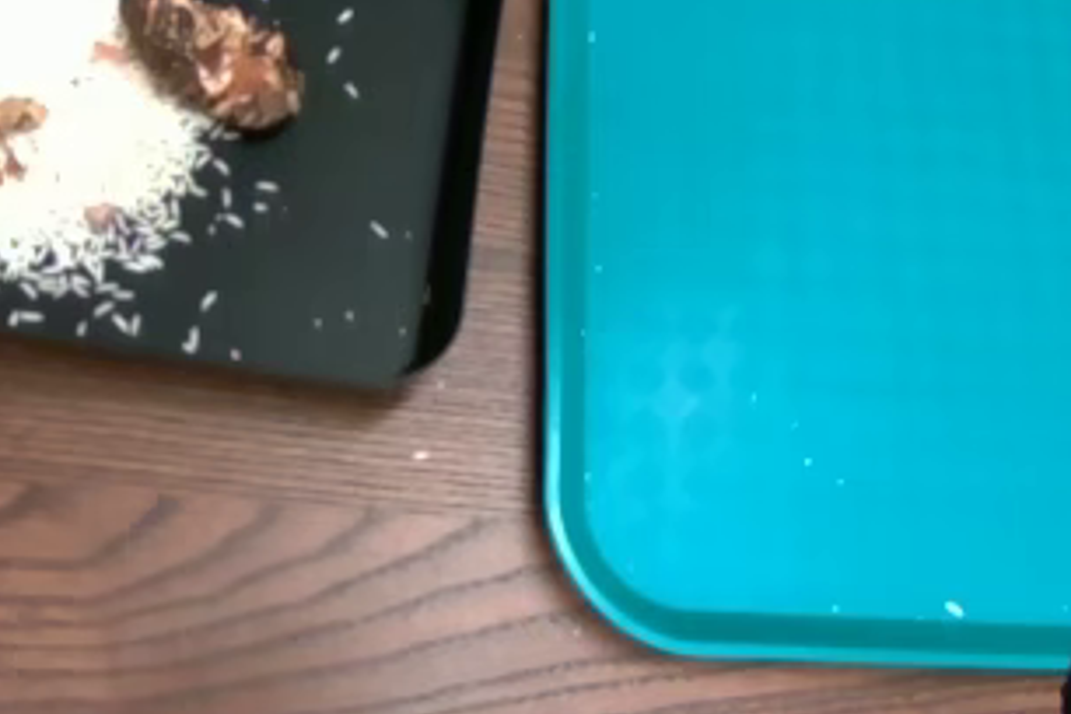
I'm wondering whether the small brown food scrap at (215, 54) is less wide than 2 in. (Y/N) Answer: Y
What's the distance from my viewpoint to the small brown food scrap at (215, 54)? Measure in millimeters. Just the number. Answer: 365
